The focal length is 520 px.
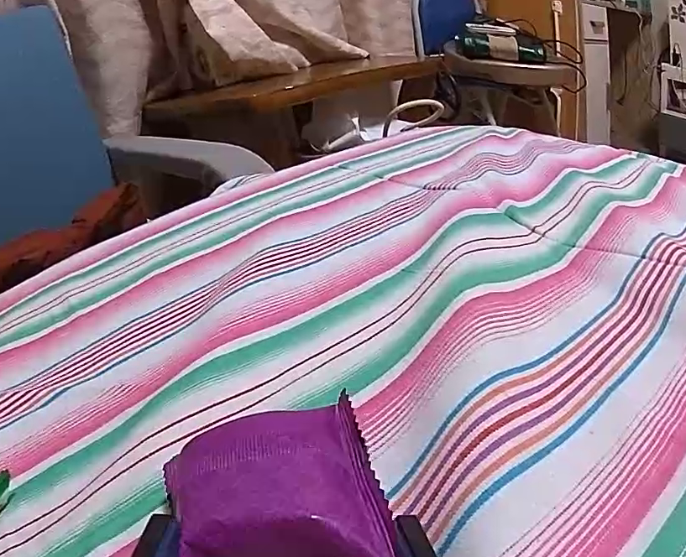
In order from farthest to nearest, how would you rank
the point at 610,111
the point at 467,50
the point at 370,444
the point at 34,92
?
the point at 610,111, the point at 467,50, the point at 34,92, the point at 370,444

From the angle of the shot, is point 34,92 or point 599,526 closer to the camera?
point 599,526

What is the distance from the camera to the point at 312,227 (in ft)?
1.118

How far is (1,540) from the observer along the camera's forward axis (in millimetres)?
141

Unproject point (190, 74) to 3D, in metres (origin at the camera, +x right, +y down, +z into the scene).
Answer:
(-0.347, -0.511, 1.153)

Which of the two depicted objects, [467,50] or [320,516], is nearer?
[320,516]

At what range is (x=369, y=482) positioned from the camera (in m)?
0.118

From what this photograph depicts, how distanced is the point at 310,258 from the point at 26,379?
17.2 centimetres

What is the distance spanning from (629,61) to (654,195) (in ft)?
7.380

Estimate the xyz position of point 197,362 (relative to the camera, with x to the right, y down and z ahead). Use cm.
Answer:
(-6.4, 3.6, 22.0)

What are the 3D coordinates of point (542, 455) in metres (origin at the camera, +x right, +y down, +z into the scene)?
(0.065, 0.053, 0.149)

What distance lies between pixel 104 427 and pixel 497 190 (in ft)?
0.986

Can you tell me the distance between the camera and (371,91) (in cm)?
110.2

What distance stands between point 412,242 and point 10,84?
85.5cm

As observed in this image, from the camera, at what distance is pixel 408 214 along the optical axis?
34.2cm

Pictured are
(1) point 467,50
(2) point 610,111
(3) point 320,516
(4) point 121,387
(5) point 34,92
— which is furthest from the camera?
(2) point 610,111

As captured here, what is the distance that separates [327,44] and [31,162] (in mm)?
733

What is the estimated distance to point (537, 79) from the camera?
1.440m

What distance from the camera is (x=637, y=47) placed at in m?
2.029

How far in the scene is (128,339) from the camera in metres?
0.251

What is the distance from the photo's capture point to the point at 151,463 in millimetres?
170

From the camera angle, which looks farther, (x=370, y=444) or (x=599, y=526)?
(x=370, y=444)
